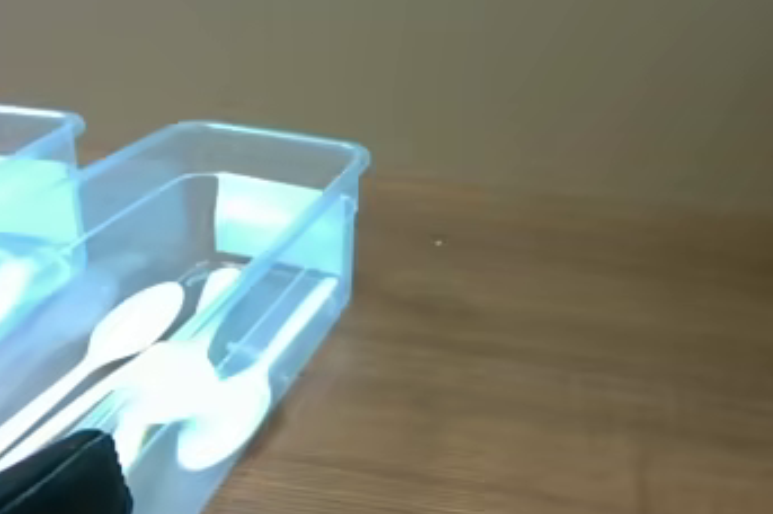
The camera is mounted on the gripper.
My fingers vs the container at (221,197): how far apart, left to right (centimetres)? Tell me briefly.
Answer: Best guess: 17 centimetres to the left.
How far sideways must you move the gripper to be aligned with the spoon at (136,321) (centimetres)? Tell me briefly.
Answer: 19 centimetres to the left.
how far do I still have to push forward to be even with the spoon at (136,321)
(in centimetres) Answer in a sentence.
Answer: I'd say 27 centimetres.
What forward distance along the gripper's axis separates the fingertips from the container at (221,197) (centimetres)? Tell me briefly.
Answer: About 36 centimetres, forward only.
